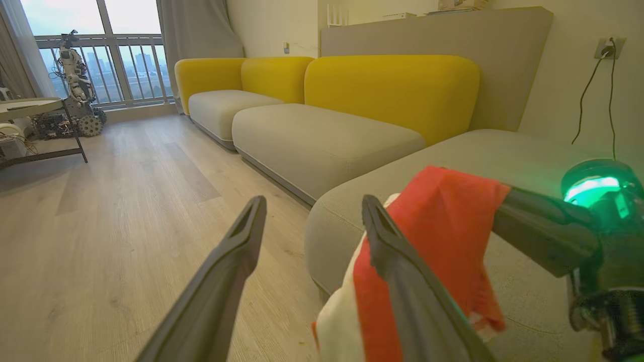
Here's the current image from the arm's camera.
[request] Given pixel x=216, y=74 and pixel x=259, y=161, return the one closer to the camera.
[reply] pixel x=259, y=161
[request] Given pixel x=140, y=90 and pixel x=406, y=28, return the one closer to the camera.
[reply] pixel x=406, y=28
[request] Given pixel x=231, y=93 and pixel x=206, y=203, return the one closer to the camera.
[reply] pixel x=206, y=203
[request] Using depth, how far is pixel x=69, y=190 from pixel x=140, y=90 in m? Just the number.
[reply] 2.29
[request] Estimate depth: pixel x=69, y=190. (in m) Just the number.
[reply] 1.36
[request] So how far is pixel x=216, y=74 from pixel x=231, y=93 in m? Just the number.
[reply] 0.59
